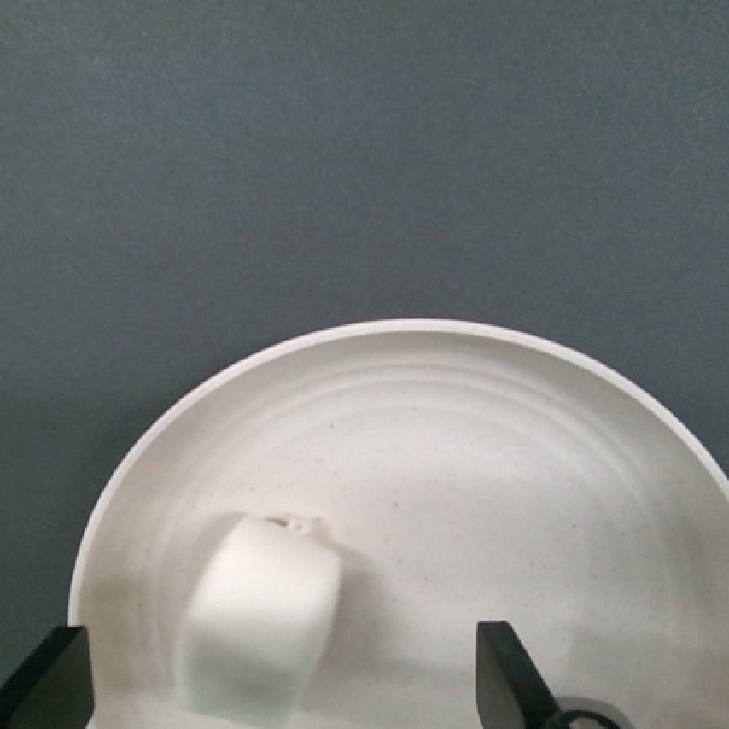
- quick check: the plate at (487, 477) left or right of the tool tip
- right
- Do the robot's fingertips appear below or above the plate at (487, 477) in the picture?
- below
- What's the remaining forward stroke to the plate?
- 3.8 centimeters
